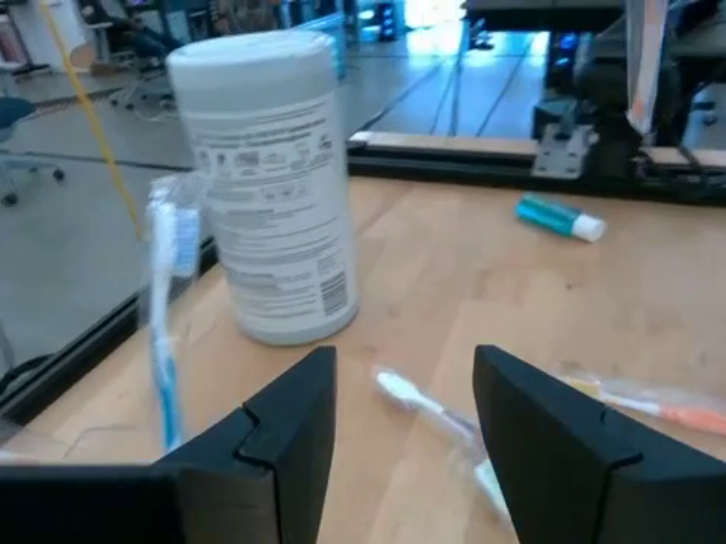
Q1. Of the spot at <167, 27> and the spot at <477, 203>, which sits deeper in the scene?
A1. spot at <167, 27>

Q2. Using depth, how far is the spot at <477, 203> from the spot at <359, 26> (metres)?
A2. 5.34

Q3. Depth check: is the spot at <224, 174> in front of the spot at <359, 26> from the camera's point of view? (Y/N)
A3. Y

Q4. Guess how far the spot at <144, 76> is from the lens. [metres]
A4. 4.57

